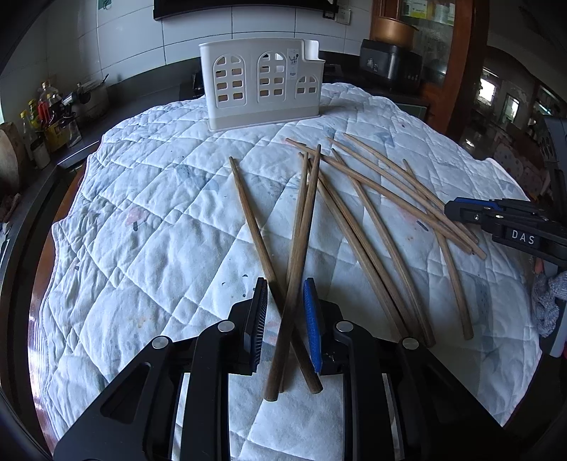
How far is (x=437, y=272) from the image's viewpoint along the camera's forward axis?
0.149 m

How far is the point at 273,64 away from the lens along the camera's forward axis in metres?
0.247

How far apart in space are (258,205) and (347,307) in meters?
0.113

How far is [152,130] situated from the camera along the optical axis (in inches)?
13.00

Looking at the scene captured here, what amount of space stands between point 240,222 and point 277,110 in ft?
0.736

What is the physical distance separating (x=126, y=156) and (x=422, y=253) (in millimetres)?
417

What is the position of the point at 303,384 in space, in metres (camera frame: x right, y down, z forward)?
(0.010, 0.087, 0.100)

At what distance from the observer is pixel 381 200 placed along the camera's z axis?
8.01 inches

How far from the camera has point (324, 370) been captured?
63 millimetres

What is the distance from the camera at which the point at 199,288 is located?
13.9 cm

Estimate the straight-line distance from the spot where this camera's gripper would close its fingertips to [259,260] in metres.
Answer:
0.033

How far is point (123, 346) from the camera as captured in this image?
0.102 meters

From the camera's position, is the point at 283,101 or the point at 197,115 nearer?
the point at 283,101

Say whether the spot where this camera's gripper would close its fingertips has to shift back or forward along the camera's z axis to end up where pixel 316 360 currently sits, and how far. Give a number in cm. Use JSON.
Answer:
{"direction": "back", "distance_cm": 6.3}

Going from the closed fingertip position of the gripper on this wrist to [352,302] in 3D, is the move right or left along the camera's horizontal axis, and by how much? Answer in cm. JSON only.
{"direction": "right", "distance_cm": 4.4}

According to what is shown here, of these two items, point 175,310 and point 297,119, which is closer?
point 175,310

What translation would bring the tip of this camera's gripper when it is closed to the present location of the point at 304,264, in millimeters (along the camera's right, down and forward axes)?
(13, -10, 23)

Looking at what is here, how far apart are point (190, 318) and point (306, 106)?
34.5 cm

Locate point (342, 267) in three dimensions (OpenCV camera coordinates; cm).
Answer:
(4.1, 2.7, 15.4)

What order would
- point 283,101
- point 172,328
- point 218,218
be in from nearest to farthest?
point 172,328
point 218,218
point 283,101

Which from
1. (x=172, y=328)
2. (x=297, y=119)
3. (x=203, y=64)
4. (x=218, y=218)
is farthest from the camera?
(x=297, y=119)

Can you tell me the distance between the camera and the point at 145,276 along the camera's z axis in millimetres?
142

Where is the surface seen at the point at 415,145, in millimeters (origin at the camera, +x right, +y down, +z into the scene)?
(223, -145, 309)

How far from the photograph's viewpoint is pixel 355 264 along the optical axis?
15.5 cm

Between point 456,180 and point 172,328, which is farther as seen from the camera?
point 456,180

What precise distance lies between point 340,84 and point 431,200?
1.849ft

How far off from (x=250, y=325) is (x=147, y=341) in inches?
3.64
